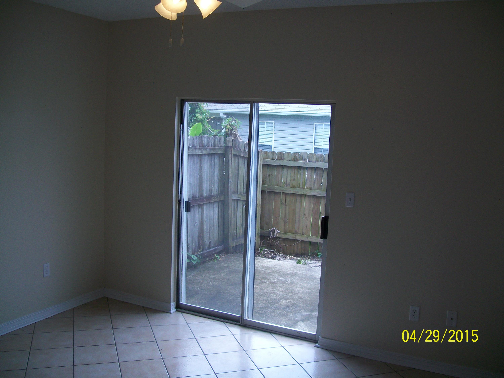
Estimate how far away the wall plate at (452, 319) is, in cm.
360.7
